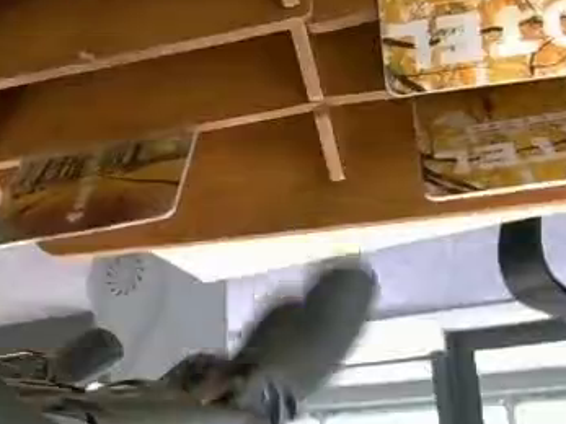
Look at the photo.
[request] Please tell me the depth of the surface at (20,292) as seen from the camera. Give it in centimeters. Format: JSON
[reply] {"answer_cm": 287.5}
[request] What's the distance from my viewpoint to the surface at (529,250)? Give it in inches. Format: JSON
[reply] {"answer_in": 33.4}
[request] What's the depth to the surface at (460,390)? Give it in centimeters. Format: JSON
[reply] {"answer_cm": 330.7}
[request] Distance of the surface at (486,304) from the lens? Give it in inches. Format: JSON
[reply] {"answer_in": 125.1}
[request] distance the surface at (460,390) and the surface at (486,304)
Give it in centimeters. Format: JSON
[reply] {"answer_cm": 43.4}
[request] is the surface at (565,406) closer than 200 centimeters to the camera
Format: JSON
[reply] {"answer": false}
